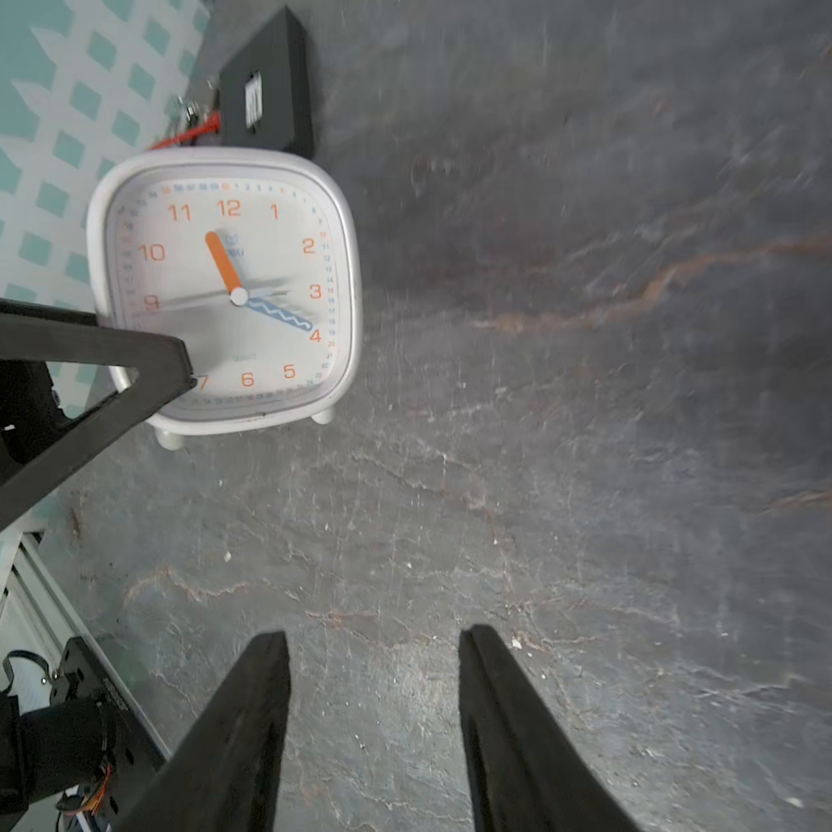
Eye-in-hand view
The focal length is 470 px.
finger-to-alarm located at <266, 245> gap - 15 centimeters
